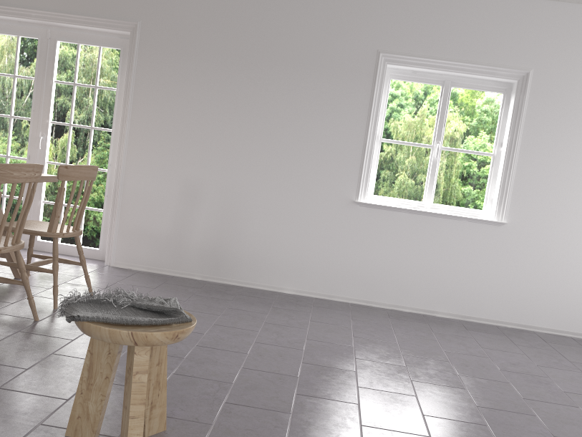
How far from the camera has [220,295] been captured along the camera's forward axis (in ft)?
16.2

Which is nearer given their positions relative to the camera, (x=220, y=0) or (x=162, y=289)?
(x=162, y=289)

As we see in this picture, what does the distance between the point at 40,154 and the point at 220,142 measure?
5.53ft

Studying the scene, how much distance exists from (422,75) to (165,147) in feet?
7.38

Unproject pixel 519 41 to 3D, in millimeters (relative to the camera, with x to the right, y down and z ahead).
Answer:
(1821, -1413, 5118)

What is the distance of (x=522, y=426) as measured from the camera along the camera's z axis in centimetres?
302

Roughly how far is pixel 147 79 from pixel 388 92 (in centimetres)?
204

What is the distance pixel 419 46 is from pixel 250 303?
8.11 feet

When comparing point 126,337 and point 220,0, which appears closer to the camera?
point 126,337

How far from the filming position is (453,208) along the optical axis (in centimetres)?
544

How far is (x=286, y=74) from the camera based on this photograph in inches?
208

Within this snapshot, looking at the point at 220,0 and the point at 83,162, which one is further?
the point at 83,162

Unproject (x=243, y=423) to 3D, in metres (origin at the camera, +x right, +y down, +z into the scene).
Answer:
(-0.19, 0.85, 2.60)

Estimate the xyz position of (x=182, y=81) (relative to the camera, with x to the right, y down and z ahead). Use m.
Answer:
(-0.91, -1.15, 5.34)

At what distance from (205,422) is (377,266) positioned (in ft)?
9.84

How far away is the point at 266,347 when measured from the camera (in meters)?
3.72

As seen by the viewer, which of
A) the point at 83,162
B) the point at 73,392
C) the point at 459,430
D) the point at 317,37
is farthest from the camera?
the point at 83,162

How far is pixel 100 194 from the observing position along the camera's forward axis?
569 centimetres

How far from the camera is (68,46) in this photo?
561 centimetres

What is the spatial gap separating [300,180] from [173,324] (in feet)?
10.5

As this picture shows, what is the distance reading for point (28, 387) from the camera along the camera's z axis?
265cm

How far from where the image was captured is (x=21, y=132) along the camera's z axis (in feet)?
18.7

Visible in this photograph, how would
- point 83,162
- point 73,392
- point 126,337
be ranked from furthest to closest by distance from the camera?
point 83,162 > point 73,392 > point 126,337
